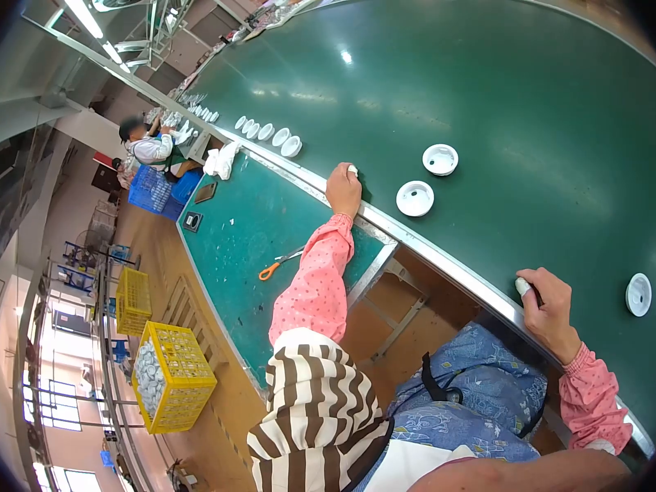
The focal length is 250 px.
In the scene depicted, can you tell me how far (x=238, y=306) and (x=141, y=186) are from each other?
7.245 ft

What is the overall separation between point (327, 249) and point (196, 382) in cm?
156.8

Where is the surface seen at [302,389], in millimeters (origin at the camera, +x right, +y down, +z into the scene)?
(-28, 153, 236)

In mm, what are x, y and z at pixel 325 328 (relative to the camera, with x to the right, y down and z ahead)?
(-3, 115, 338)

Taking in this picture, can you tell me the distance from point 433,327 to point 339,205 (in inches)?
31.65

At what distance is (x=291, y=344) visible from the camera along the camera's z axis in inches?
11.67

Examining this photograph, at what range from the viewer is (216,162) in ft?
2.930

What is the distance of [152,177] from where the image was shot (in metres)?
2.114

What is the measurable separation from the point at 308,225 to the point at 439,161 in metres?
0.337

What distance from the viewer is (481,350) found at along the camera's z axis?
1.481 feet

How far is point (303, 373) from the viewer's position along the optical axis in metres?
0.256

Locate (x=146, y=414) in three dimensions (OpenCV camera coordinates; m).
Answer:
(-1.602, 1.473, 1.394)

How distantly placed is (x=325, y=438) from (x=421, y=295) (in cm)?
94.5

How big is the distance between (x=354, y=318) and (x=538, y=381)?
85.6 centimetres

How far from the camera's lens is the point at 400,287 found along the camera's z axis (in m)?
1.111

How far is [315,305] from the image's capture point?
36.7 cm

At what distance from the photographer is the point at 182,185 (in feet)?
6.043

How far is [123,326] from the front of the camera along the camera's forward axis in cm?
250.5
